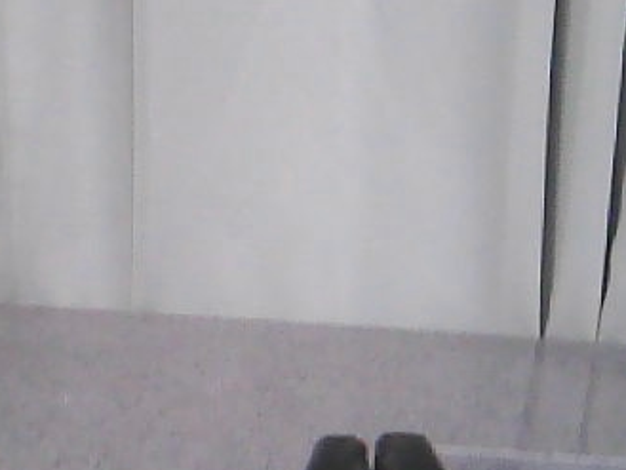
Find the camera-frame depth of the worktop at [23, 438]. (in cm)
46.0cm

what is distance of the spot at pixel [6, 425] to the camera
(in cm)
47.3cm

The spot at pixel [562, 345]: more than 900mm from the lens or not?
no

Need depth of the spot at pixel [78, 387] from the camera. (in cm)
52.2cm

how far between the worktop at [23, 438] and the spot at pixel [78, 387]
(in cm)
6.5cm

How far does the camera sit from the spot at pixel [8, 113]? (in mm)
616mm

